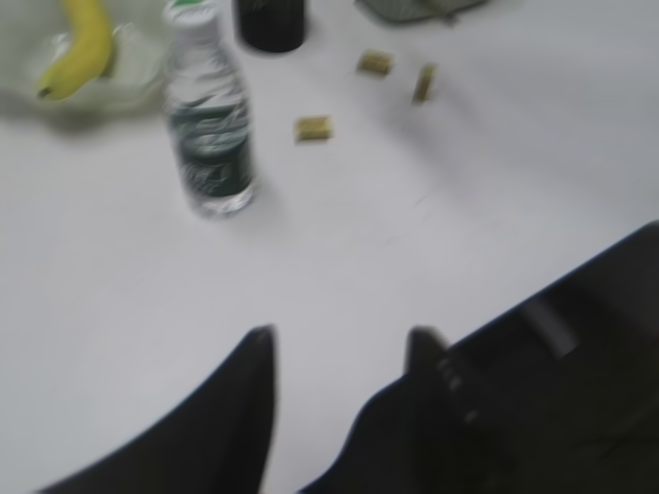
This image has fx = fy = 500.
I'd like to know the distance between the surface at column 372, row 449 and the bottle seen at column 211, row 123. About 240 mm, straight-line.
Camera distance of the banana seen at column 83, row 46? It's roughly 480 mm from the lens.
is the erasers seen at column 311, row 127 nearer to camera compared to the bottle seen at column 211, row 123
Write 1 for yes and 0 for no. 0
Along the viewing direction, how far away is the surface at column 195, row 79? About 324 mm from the camera.
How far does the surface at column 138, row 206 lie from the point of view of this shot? The camera is 426 mm from the surface at column 138, row 206.
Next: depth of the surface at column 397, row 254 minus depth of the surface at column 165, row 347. Around 60 mm deeper.
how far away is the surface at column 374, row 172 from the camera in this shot 468 mm or so.
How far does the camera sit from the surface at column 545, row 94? Its depth is about 551 mm.
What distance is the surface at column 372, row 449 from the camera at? I'd estimate 330 mm.
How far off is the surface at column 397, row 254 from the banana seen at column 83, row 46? Around 351 mm, point to point.
